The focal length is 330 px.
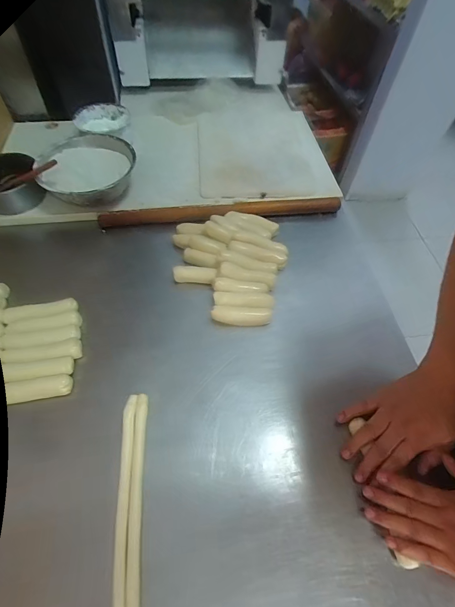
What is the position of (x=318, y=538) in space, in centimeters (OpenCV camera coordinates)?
(11.2, 29.2, 41.0)

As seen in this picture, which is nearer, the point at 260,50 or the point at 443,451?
the point at 443,451

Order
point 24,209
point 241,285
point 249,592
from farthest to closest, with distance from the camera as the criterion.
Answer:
point 24,209
point 241,285
point 249,592

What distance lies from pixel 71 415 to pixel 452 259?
553mm

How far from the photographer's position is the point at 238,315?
57.1 cm

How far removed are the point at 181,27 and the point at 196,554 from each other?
1215 mm

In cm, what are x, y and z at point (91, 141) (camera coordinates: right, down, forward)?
(-30.4, -36.2, 73.8)

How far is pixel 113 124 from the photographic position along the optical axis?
84.9cm

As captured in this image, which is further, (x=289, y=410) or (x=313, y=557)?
(x=289, y=410)

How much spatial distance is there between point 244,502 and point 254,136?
84.3 centimetres

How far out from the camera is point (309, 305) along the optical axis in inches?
23.66

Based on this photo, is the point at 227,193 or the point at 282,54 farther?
the point at 282,54

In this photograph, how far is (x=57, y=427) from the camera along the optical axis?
46.5cm

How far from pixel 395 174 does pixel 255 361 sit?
6.219 feet

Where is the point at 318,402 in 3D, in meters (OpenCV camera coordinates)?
(0.138, 0.151, 0.503)

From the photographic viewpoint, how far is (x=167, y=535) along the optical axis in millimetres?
403

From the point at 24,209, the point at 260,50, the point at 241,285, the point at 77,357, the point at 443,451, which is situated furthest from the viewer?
the point at 260,50

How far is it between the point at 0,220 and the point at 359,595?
0.86 m

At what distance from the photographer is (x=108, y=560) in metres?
0.40

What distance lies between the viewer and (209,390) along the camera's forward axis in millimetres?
515

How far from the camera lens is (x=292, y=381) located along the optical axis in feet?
1.72

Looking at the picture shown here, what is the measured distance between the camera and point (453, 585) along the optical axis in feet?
1.27

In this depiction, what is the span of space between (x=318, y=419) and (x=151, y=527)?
26.4cm
